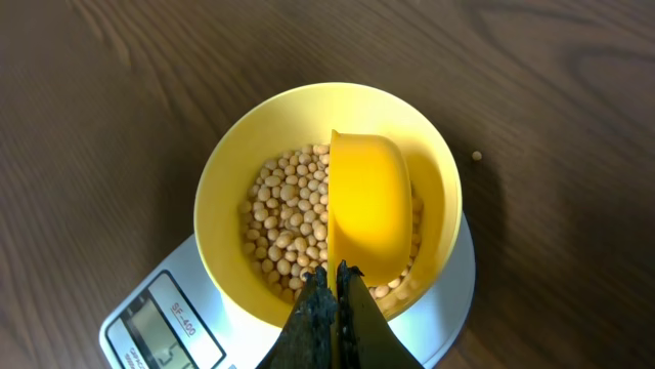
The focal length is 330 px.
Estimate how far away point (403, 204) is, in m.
0.12
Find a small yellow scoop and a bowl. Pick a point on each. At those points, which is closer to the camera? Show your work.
Small yellow scoop: at (369, 234), depth ≈ 11.1 cm
Bowl: at (294, 119), depth ≈ 18.0 cm
Depths: 11.1 < 18.0
Closer: small yellow scoop
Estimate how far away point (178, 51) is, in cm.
31.6
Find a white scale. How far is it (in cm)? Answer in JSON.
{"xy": [169, 329], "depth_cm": 19.7}
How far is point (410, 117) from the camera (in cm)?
15.5
